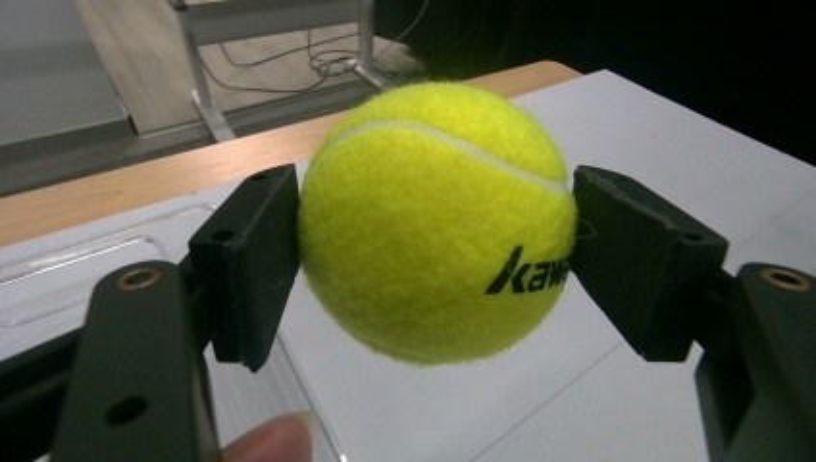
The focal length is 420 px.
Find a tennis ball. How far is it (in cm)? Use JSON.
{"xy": [437, 220], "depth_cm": 6.6}
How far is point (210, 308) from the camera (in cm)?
7.2
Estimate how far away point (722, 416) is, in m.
0.063
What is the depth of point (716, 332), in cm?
6.9
